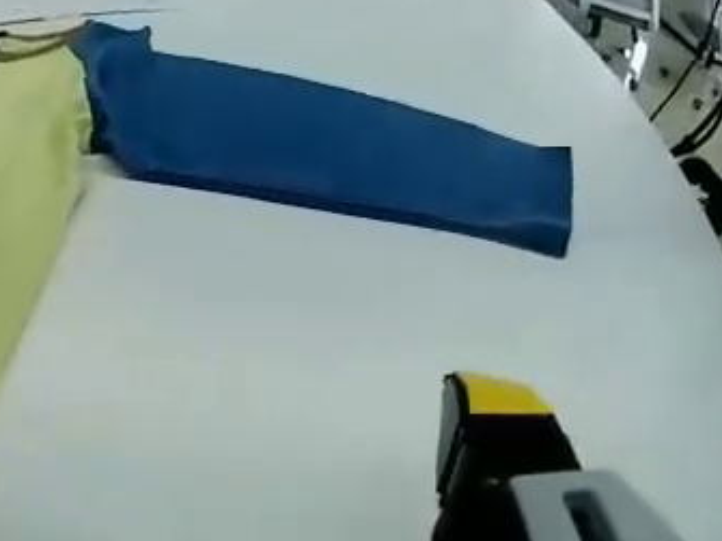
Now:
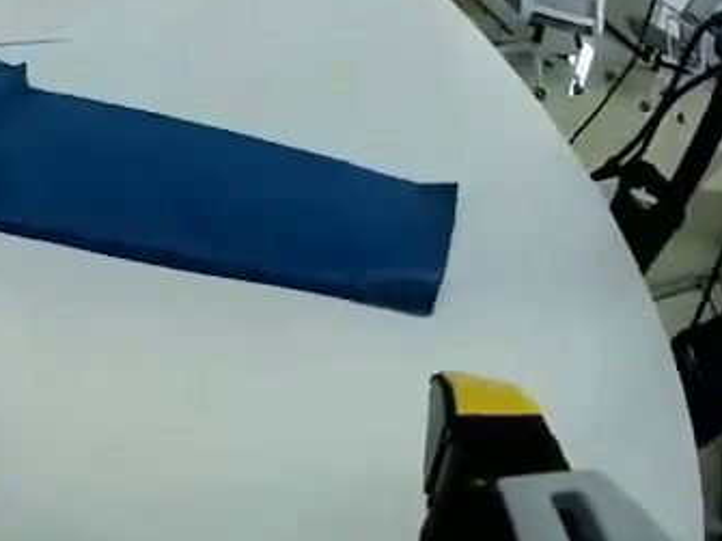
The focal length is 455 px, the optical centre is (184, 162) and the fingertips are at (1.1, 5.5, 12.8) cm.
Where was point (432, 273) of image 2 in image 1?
[561, 220]
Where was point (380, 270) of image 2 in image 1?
[516, 216]
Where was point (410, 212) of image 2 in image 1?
[535, 168]
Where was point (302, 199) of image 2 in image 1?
[442, 155]
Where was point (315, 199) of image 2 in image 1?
[453, 155]
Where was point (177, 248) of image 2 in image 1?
[335, 197]
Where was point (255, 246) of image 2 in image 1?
[404, 196]
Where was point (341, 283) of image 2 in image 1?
[483, 227]
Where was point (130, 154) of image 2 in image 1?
[275, 111]
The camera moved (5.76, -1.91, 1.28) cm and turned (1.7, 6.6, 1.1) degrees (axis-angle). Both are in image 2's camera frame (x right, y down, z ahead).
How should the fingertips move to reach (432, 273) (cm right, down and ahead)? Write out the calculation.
In image 1: (561, 220)
Lens distortion: large, but it mostly cancels out here
Without the rotation = (561, 220) rotated by (-1.7, -6.6, -1.1) degrees = (482, 222)
Parallax in y = 222 - 273 = -51 px
Pixels from centre = 222 - 162 = 60 px
Depth = (focal length * move down - pixels from centre * move ahead) / parallax = (455 * (-1.91) - 60 * 1.28) / (-51) = (-869.05 - 76.8) / (-51) = -945.85 / (-51) = 18.5 cm
Right of the camera: about 11.5 cm
Down from the camera: about 5.2 cm
From the fingertips = (right, down, depth) - fingertips = (11.5, 5.2, 18.5) - (1.1, 5.5, 12.8) = (10.4, -0.3, 5.7) cm
Between the fingers? no
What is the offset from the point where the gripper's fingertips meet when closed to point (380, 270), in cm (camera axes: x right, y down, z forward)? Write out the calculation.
In image 1: (516, 216)
Lens distortion: too large to triangulate
Depth: about 18.9 cm
Right of the camera: about 8.9 cm
Down from the camera: about 4.9 cm
From the fingertips = (right, down, depth) - fingertips = (8.9, 4.9, 18.9) - (1.1, 5.5, 12.8) = (7.8, -0.6, 6.1) cm
Between the fingers? no
